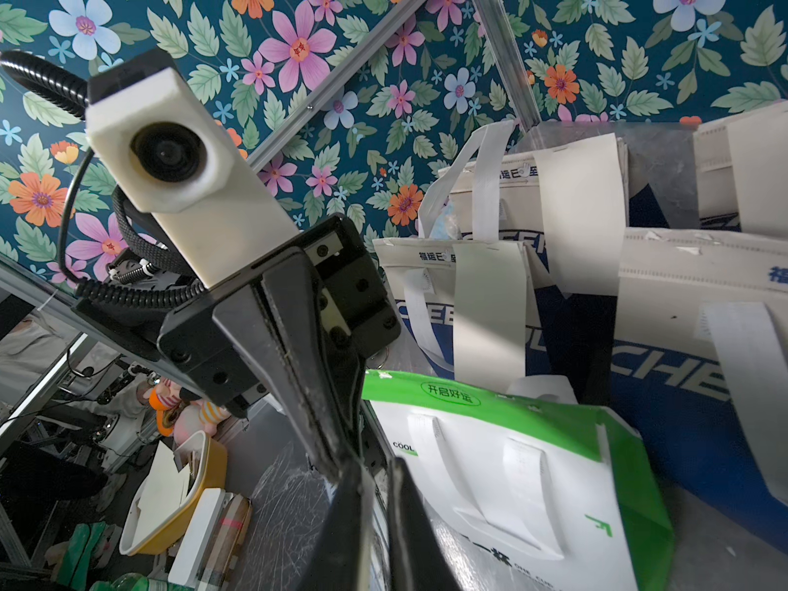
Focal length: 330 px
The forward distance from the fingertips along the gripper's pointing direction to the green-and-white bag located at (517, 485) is 86 mm.
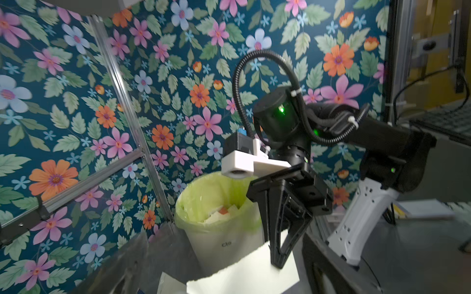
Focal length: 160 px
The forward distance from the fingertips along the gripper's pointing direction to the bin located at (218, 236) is 213 mm.
